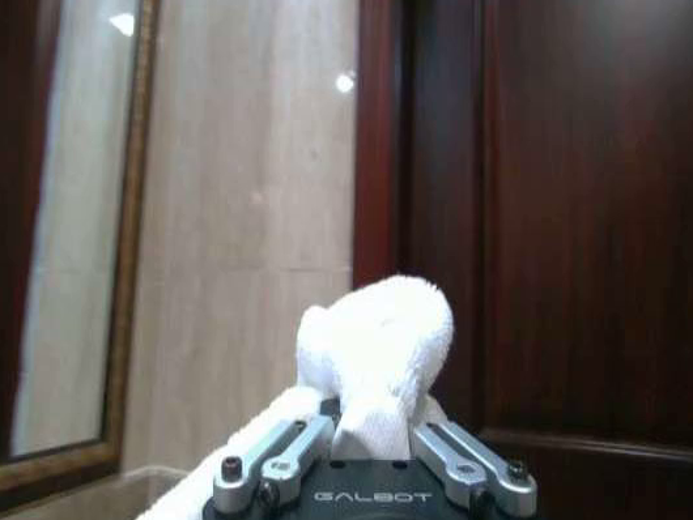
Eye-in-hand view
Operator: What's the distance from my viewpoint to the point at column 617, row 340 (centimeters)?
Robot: Roughly 67.6 centimeters.
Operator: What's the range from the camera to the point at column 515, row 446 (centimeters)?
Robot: The depth is 69.7 centimeters.
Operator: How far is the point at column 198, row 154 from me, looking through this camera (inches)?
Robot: The point at column 198, row 154 sits about 34.6 inches away.
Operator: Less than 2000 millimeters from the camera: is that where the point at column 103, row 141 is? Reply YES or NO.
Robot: YES
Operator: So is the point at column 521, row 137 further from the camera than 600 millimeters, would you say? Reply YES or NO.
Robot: YES
